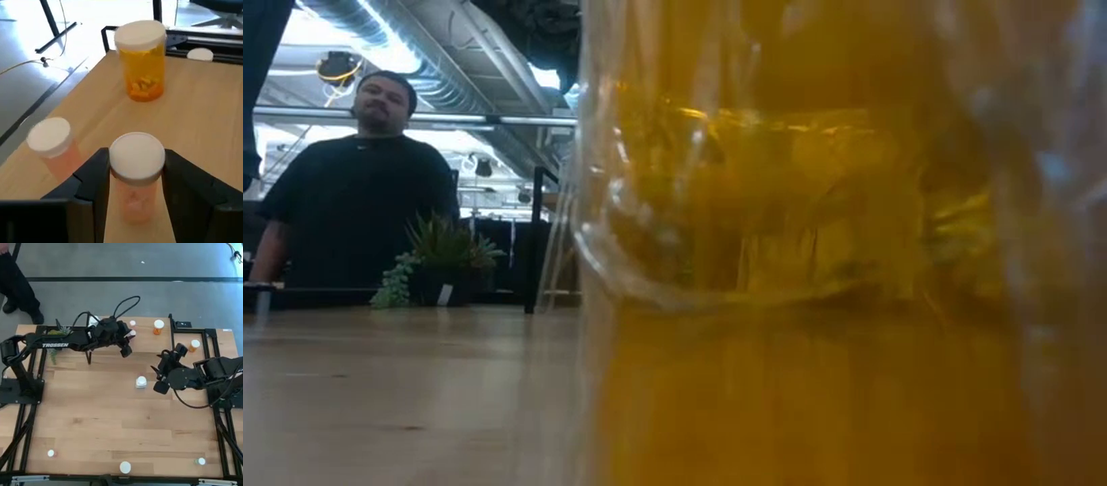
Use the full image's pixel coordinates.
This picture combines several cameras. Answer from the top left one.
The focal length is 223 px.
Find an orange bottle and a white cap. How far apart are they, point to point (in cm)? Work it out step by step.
Orange bottle: pixel (143, 61), depth ≈ 19.3 cm
White cap: pixel (137, 157), depth ≈ 10.2 cm
Offset across the image ≈ 7.0 cm
Depth offset = 19.3 − 10.2 = 9.1 cm
Straight-line distance = √(offset across the image² + depth offset²) = √(7.0² + 9.1²) = 11.5 cm
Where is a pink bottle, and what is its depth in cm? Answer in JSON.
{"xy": [134, 191], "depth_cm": 10.6}
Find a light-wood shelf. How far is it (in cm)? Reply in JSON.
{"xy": [219, 119], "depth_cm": 19.5}
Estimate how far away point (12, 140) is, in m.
1.757
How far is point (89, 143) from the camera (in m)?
0.202
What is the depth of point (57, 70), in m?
2.365
